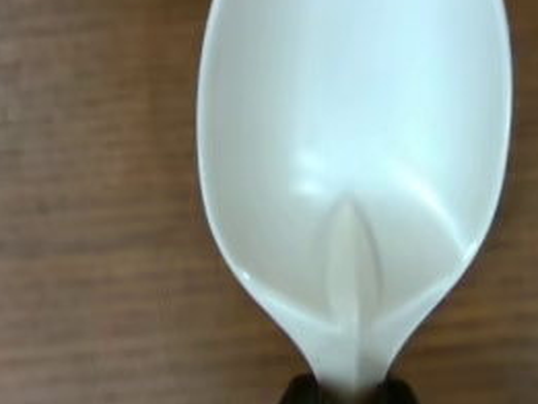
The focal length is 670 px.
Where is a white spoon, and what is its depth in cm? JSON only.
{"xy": [357, 40], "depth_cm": 8.3}
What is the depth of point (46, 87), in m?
0.09
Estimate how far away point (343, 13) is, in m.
0.08
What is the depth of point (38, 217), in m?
0.09
